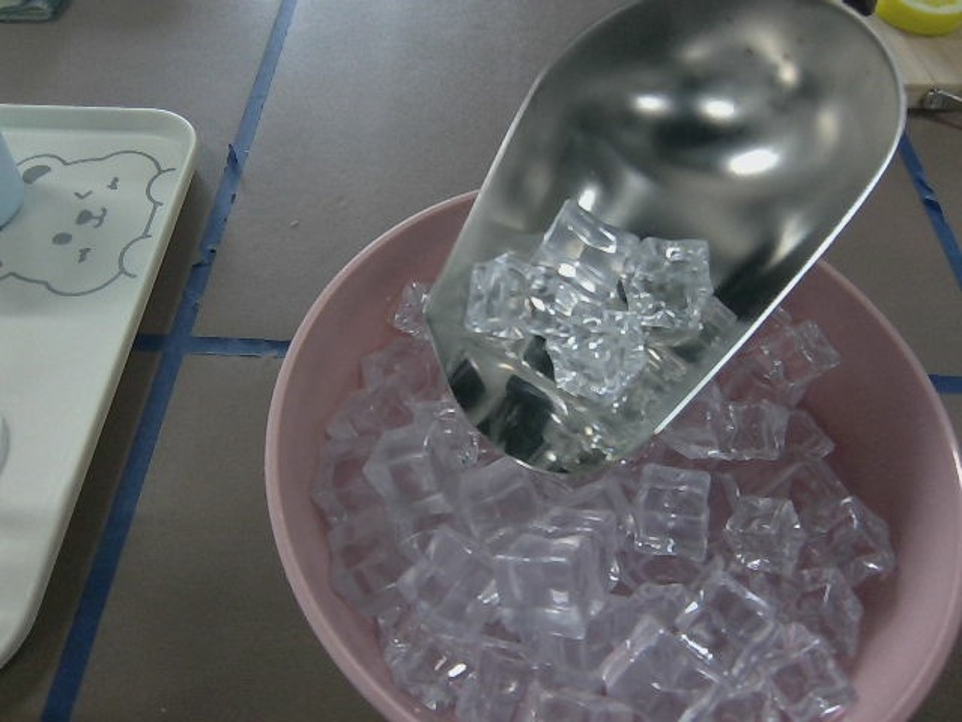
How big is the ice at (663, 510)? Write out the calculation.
Real size ≈ 2.4 cm
Edges: (633, 506), (707, 517)
Size in pixels = √((707 - 633)² + (517 - 506)²) = 75 px
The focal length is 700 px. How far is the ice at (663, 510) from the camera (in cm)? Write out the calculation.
Distance from the camera = focal length × real size / size in pixels = 700 × 2.4 / 75 = 22.4 cm
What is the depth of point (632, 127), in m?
0.204
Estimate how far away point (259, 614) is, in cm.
26.5
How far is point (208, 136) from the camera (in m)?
0.410
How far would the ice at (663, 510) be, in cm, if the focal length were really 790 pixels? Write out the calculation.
Distance from the camera = focal length × real size / size in pixels = 790 × 2.4 / 75 = 25.3 cm
